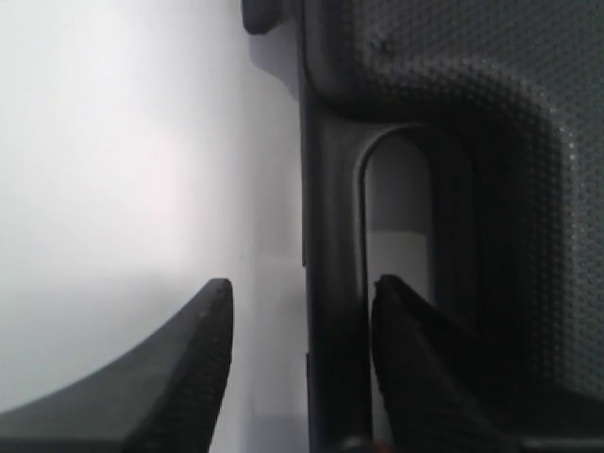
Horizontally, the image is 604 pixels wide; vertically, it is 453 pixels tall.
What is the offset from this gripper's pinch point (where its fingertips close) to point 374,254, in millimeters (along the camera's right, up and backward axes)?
(21, 17, -20)

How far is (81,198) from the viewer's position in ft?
0.440

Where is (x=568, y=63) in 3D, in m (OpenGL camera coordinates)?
(0.048, 0.025, -0.084)

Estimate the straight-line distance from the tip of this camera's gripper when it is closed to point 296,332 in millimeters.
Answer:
20

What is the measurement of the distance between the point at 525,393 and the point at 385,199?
79mm

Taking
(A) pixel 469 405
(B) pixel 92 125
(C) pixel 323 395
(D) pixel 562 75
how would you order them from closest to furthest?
(A) pixel 469 405
(D) pixel 562 75
(C) pixel 323 395
(B) pixel 92 125

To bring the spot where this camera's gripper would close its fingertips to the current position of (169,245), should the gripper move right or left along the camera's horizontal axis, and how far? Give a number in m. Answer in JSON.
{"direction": "left", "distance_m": 0.040}

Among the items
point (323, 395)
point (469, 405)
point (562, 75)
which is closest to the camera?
point (469, 405)

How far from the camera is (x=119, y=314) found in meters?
0.136

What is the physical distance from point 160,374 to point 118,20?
0.340ft

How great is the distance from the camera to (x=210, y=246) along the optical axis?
0.137 metres

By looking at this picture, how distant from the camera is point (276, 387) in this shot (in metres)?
0.139

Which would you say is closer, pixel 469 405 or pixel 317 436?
pixel 469 405

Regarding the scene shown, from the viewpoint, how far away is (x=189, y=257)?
136mm

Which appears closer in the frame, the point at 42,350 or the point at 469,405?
the point at 469,405

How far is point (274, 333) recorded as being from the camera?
139 millimetres

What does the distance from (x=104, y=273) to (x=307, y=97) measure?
0.079 m

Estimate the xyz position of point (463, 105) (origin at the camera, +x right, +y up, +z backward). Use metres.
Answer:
(0.031, 0.019, -0.088)

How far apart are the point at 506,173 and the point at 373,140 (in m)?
0.028

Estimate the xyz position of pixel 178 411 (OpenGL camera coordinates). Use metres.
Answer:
(-0.018, -0.031, -0.071)

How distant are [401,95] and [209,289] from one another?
2.35 inches

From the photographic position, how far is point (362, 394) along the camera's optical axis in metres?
0.103

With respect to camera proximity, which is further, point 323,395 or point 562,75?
point 323,395

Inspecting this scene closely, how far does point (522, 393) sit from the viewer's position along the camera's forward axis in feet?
0.216

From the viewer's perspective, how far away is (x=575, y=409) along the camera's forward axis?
60mm

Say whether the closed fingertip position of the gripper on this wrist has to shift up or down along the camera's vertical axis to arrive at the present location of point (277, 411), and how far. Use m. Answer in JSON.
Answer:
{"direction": "down", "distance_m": 0.030}
